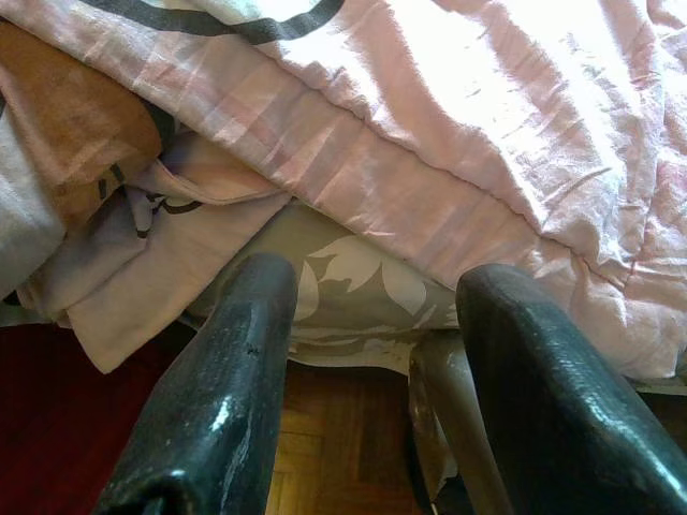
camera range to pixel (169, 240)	9.5 inches
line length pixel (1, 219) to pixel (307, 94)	5.7 inches
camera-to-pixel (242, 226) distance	9.5 inches
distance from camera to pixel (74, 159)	7.4 inches
